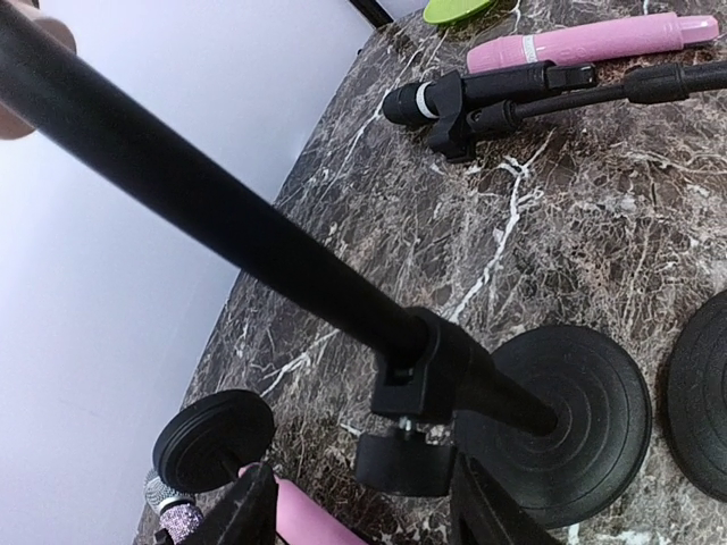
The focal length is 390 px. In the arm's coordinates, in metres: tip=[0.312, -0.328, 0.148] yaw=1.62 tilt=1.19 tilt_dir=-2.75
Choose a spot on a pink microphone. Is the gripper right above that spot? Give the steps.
Pink microphone: pixel (607, 44)
Where the gripper would land: (514, 489)
Offset right in the image ≈ 0.178 m
Offset up in the image ≈ 0.276 m
Image right, in the arm's axes = (cos(yaw), sin(yaw)) = (cos(1.62), sin(1.62)) = (-0.049, 0.999)
Image up, in the arm's axes = (-sin(yaw), cos(yaw)) = (-0.999, -0.049)
Move = offset right · image right + offset up · image up = 0.178 · (-0.049, 0.999) + 0.276 · (-0.999, -0.049) = (-0.284, 0.164) m
Goal = tip + move = (0.312, -0.328) + (-0.284, 0.164) = (0.028, -0.164) m
Distance to move = √((-0.284)² + 0.164²) = 0.328 m
Lined up (within 0.02 m)? 0.328 ≥ 0.02, so no
